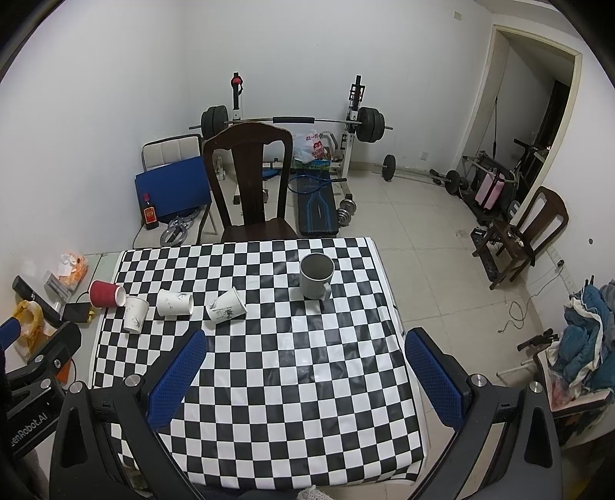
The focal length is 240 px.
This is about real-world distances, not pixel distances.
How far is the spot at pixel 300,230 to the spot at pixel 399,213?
approx. 1.02 m

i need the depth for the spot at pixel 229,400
approx. 0.44 m

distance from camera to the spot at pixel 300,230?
approx. 1.65 m

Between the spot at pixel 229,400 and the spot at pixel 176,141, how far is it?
approx. 1.31 m

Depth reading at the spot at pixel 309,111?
approx. 1.91 m

